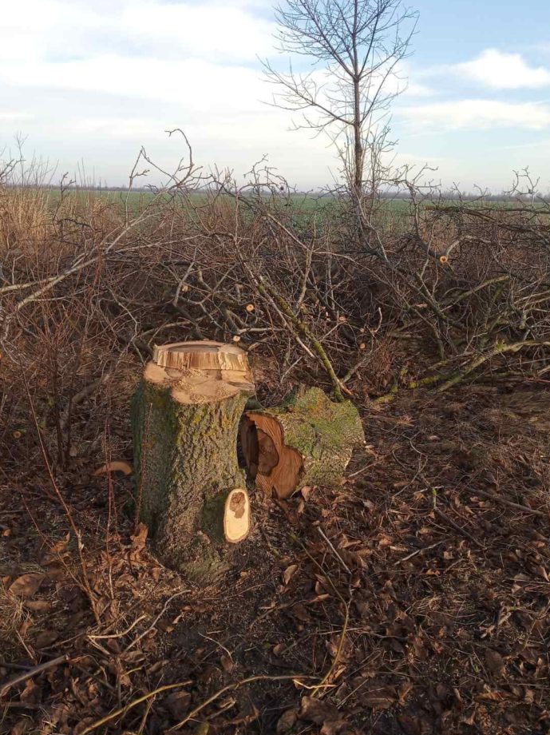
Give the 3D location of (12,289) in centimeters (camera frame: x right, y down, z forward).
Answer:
(-193, -57, 416)

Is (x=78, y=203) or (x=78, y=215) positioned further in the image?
(x=78, y=203)

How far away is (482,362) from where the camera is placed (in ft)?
15.7

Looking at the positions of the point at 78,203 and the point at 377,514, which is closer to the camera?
the point at 377,514

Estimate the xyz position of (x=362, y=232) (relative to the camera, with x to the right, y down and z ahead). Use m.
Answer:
(0.82, -1.27, 5.40)

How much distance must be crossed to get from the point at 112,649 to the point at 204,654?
33cm

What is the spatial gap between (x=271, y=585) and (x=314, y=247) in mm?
3506

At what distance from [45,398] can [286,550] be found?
7.34ft

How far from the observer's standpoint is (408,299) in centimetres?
526

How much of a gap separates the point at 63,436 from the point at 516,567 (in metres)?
2.72

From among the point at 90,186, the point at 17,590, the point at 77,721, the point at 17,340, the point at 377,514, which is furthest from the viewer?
the point at 90,186

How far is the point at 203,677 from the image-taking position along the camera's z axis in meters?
1.96

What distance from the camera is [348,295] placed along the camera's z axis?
5357mm

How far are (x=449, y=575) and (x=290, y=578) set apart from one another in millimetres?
695

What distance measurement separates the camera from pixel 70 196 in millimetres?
7655

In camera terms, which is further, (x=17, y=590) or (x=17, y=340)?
(x=17, y=340)

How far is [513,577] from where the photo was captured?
2.48 meters

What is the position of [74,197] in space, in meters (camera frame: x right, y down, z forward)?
(-2.77, -2.35, 7.86)

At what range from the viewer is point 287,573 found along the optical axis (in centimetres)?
246

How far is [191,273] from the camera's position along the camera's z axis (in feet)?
16.3

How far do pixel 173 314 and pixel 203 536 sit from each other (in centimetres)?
329

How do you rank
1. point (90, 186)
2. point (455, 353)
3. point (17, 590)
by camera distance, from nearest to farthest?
point (17, 590) < point (455, 353) < point (90, 186)

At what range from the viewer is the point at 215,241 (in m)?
4.71
